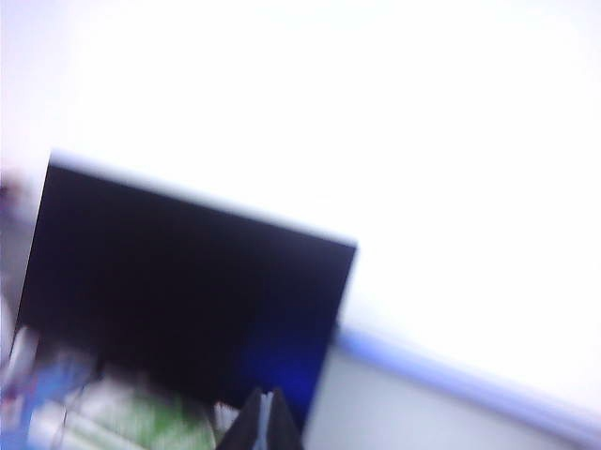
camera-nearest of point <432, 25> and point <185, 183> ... Point <432, 25>.
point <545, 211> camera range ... 61.6 centimeters.
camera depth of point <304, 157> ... 73.1 centimeters.
